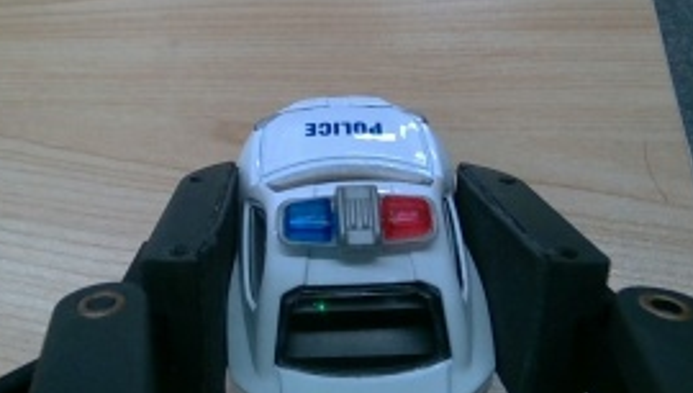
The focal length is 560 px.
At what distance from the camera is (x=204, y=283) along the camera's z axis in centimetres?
7.1

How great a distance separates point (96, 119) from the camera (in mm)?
151

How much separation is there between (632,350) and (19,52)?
0.584ft

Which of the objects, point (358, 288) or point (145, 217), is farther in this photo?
point (145, 217)

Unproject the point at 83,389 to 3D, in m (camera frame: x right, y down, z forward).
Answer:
(-0.025, 0.019, 0.053)

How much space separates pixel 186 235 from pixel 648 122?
0.121m

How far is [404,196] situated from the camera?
0.278ft

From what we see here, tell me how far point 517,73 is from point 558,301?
94mm

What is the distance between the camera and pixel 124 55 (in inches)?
6.37

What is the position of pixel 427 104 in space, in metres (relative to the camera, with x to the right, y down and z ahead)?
(0.021, -0.024, 0.149)

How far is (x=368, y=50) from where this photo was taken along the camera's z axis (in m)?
0.158

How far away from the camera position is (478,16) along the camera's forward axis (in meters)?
0.162

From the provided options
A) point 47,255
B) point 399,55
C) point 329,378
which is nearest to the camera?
point 329,378

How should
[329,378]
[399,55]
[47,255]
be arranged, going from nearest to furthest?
1. [329,378]
2. [47,255]
3. [399,55]

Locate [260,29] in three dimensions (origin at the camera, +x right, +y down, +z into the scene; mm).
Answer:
(-26, -50, 164)

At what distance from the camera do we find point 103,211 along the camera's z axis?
138mm

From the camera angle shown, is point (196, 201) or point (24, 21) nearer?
point (196, 201)

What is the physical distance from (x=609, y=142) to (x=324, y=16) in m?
0.085

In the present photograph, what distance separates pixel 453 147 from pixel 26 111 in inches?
4.74

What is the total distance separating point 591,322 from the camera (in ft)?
0.243

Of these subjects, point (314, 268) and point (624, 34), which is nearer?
point (314, 268)

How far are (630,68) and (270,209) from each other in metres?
0.115

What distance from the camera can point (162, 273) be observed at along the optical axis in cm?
6.9
